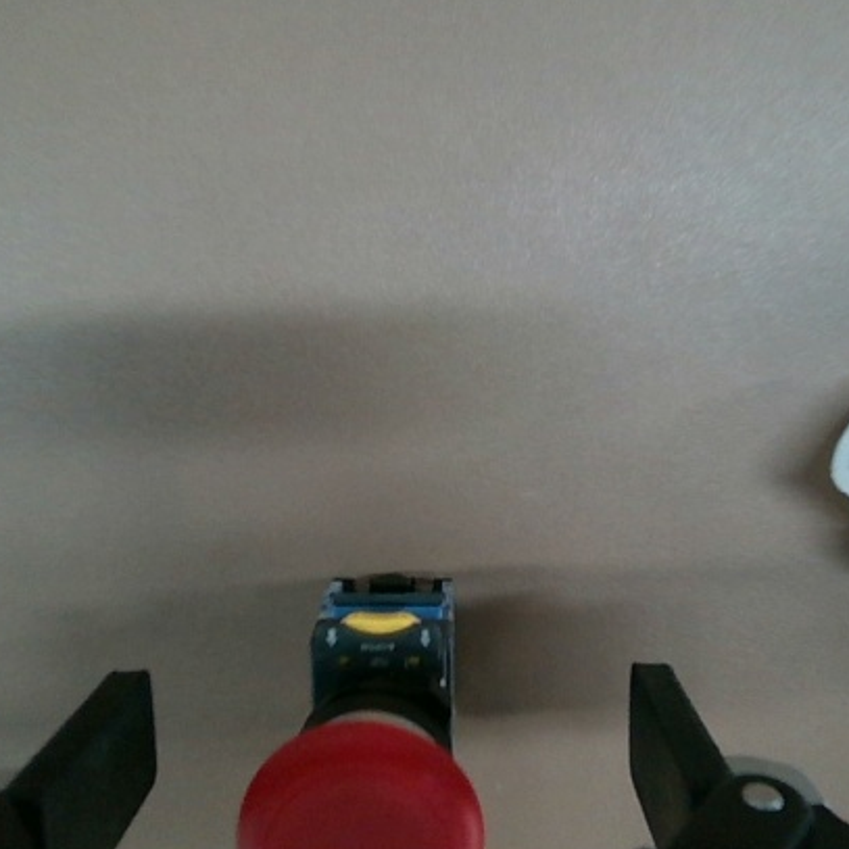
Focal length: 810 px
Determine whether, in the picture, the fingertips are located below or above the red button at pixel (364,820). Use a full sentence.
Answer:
In the picture, the fingertips are above the red button at pixel (364,820).
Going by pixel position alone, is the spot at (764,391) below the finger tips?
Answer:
No.
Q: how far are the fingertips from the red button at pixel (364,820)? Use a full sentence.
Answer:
The separation between the fingertips and the red button at pixel (364,820) measures 4.0 cm.
